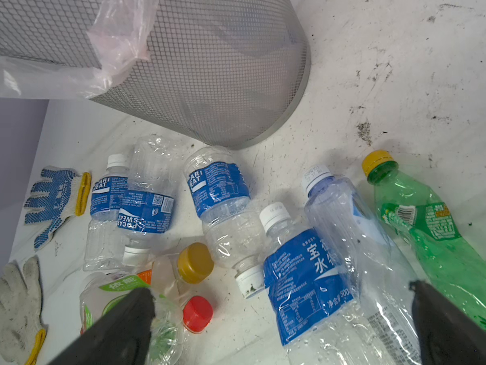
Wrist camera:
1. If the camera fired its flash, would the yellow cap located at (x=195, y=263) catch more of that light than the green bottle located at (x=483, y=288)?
No
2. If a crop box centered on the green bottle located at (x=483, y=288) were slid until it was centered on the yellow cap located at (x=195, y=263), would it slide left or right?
Left
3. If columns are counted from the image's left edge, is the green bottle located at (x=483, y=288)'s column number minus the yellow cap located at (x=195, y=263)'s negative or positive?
Positive
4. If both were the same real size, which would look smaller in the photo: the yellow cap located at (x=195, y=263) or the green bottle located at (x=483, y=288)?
The yellow cap
